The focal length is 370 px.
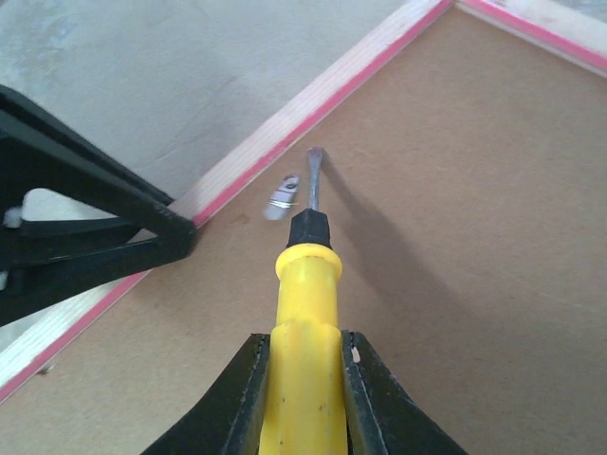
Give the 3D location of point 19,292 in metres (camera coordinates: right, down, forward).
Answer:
(-0.088, 0.021, 0.114)

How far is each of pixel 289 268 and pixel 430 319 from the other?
2.16 inches

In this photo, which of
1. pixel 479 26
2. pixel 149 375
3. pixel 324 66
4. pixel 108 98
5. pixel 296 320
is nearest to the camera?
pixel 296 320

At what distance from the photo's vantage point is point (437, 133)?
14.7cm

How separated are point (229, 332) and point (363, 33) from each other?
161mm

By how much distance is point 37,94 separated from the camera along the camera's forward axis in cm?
24.2

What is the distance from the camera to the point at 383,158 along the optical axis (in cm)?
14.9

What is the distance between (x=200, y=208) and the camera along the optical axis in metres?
0.156

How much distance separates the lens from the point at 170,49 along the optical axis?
0.225 metres

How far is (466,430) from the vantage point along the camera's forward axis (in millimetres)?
109

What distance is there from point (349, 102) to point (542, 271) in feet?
0.329

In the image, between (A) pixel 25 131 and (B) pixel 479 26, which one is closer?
(A) pixel 25 131

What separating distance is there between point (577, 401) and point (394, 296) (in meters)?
0.059

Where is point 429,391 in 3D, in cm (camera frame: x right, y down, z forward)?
(3.9, 5.2, 11.5)

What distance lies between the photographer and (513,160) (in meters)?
0.135

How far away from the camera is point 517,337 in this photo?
0.114 m

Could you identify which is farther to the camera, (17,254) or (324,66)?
(324,66)

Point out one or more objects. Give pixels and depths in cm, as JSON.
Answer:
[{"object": "yellow screwdriver", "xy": [304, 284], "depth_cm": 9.3}]
